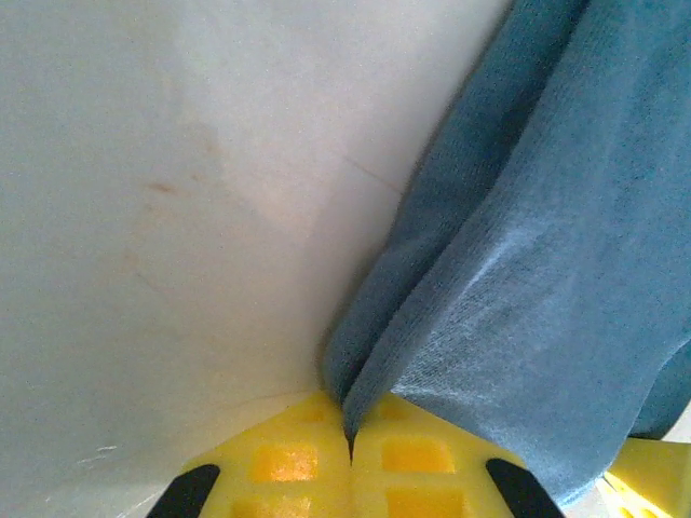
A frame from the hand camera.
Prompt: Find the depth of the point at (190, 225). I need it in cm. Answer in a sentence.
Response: The point at (190, 225) appears at a camera distance of 6.0 centimeters.

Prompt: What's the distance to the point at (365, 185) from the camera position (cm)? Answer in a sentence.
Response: The range from the camera to the point at (365, 185) is 7.3 centimeters.

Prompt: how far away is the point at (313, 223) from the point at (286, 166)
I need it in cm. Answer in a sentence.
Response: distance from the point at (286, 166) to the point at (313, 223) is roughly 1.1 centimeters

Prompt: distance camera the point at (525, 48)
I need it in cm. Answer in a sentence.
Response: The z-distance from the camera to the point at (525, 48) is 8.0 centimeters.

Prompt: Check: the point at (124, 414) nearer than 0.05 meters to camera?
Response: No

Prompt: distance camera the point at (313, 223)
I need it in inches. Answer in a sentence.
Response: From the viewpoint of this photo, the point at (313, 223) is 2.8 inches away.

